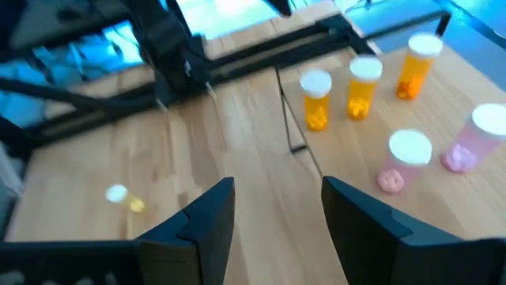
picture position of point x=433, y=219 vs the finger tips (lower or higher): lower
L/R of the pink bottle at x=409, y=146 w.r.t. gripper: right
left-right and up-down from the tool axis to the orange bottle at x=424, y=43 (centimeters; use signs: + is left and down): (-13, -6)
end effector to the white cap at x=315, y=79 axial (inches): 5
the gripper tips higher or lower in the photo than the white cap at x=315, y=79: lower
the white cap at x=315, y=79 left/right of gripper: right
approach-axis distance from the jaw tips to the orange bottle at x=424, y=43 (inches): 6
